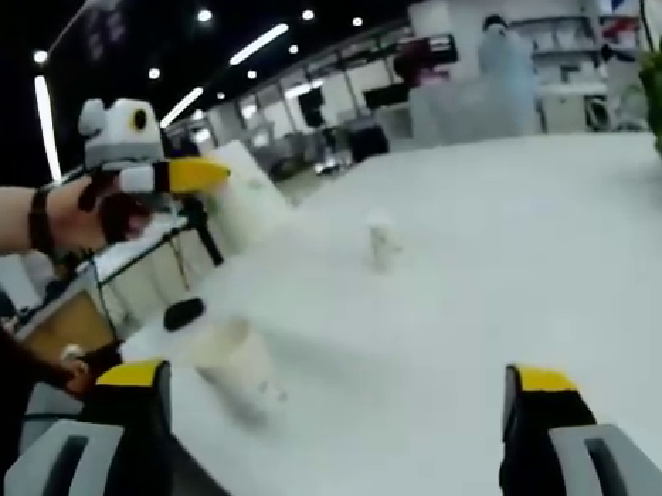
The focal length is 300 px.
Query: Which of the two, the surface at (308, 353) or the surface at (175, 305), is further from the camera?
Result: surface at (175, 305)
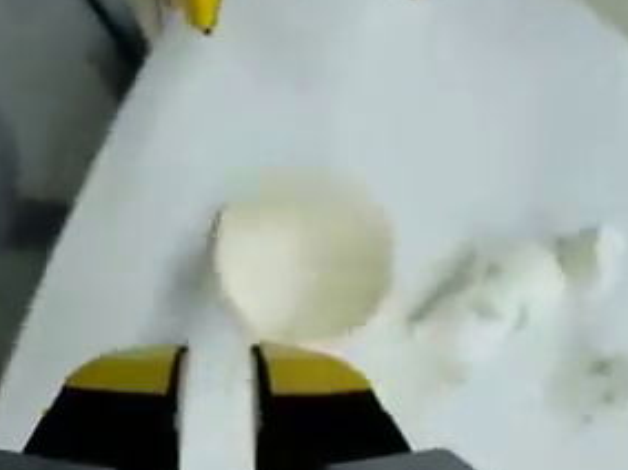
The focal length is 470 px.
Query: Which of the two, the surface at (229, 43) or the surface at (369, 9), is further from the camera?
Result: surface at (369, 9)
